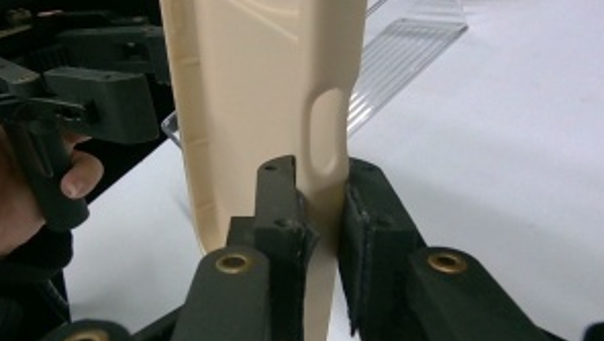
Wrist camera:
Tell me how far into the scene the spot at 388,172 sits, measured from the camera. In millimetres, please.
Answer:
306
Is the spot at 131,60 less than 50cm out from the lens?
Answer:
yes
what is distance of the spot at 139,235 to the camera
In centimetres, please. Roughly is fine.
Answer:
40
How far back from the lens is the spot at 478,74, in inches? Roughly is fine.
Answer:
13
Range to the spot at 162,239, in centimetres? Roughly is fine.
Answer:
38
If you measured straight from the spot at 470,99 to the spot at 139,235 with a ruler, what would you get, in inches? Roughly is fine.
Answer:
12
